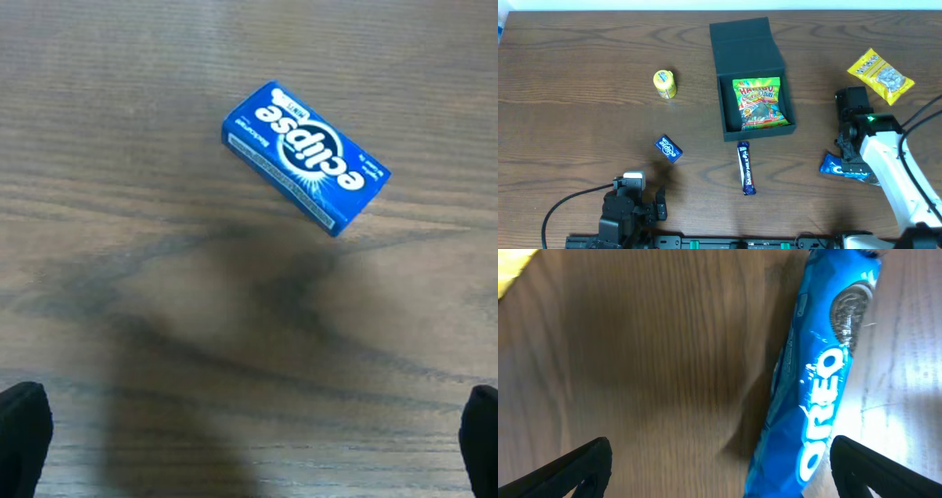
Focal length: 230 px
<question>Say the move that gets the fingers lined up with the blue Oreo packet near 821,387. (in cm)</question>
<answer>6.1 centimetres to the right and 0.7 centimetres up</answer>
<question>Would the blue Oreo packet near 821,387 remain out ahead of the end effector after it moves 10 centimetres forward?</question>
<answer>Nope</answer>
